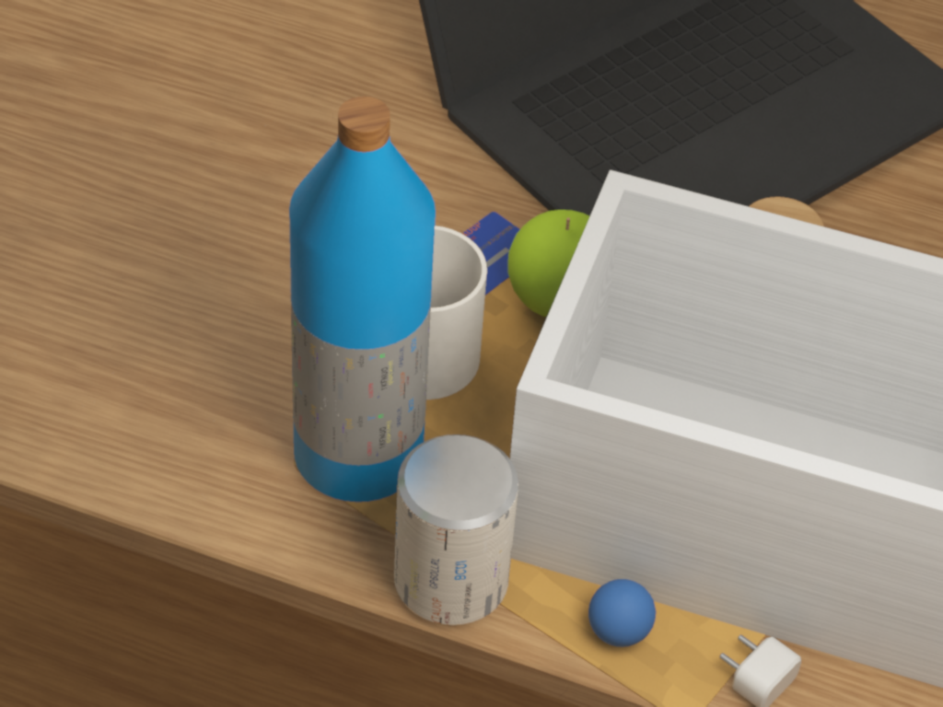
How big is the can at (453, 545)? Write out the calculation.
Real size ≈ 12.6 cm
Edges: (449, 625), (461, 434)
Apparent size = √((461 - 449)² + (625 - 434)²) = 191 px
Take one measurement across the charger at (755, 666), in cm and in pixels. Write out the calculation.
Real size ≈ 4.0 cm
Edges: (738, 691), (776, 640)
Apparent size = √((776 - 738)² + (691 - 640)²) = 64 px
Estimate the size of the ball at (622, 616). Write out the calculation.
Real size ≈ 4.2 cm
Edges: (622, 579), (622, 646)
Apparent size = 646 - 579 = 67 px
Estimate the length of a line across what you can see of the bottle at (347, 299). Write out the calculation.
Real size ≈ 8.6 cm
Edges: (291, 299), (430, 299)
Apparent size = 430 - 291 = 139 px
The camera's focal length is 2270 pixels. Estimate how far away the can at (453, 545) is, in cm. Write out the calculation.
Depth = focal length × real size / apparent size = 2270 × 12.6 / 191 = 149.7 cm
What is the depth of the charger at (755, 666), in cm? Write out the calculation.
Depth = focal length × real size / apparent size = 2270 × 4.0 / 64 = 141.9 cm
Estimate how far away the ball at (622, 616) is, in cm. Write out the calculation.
Depth = focal length × real size / apparent size = 2270 × 4.2 / 67 = 142.3 cm
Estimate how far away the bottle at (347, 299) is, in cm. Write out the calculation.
Depth = focal length × real size / apparent size = 2270 × 8.6 / 139 = 140.4 cm
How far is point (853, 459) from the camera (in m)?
1.55
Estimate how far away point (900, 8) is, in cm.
187.5
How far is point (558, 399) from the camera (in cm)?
135.8
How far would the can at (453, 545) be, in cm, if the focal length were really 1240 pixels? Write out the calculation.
Depth = focal length × real size / apparent size = 1240 × 12.6 / 191 = 81.8 cm
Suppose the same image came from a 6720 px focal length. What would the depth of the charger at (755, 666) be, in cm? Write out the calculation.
Depth = focal length × real size / apparent size = 6720 × 4.0 / 64 = 420.0 cm
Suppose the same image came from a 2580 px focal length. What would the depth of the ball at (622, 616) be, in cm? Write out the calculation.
Depth = focal length × real size / apparent size = 2580 × 4.2 / 67 = 161.7 cm
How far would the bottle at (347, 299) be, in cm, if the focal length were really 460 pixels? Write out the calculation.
Depth = focal length × real size / apparent size = 460 × 8.6 / 139 = 28.5 cm
